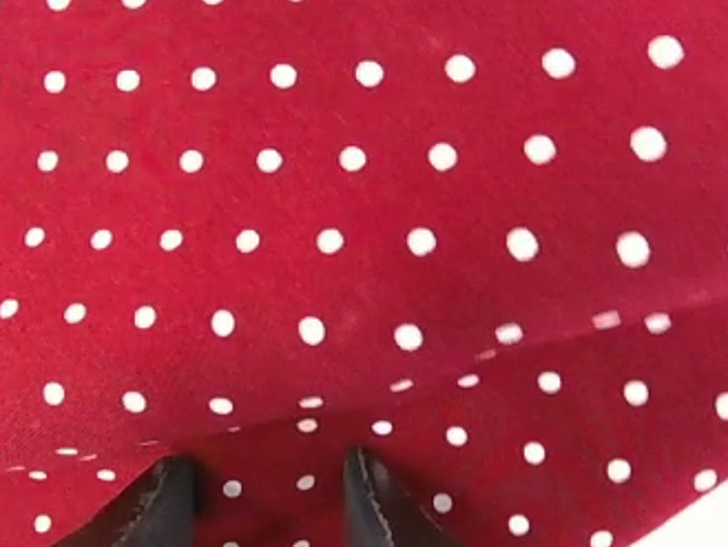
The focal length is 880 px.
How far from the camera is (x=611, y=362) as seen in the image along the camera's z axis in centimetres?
13.2

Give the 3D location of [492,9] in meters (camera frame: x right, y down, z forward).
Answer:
(0.018, -0.038, 0.131)

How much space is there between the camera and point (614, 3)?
0.129 meters

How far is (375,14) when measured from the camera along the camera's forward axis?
0.134 metres

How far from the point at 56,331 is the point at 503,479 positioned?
7.6 centimetres

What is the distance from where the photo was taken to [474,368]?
13.4 centimetres

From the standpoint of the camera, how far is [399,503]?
114 mm

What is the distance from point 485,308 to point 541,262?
10 mm

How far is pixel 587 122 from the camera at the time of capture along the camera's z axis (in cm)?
12.9

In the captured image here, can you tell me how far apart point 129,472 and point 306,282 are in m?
0.046

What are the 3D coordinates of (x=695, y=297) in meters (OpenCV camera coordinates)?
(0.047, 0.004, 0.128)

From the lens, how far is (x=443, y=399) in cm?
13.5

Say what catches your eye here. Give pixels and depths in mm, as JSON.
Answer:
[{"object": "cloth", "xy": [251, 89], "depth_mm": 137}]

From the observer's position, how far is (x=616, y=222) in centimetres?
12.9
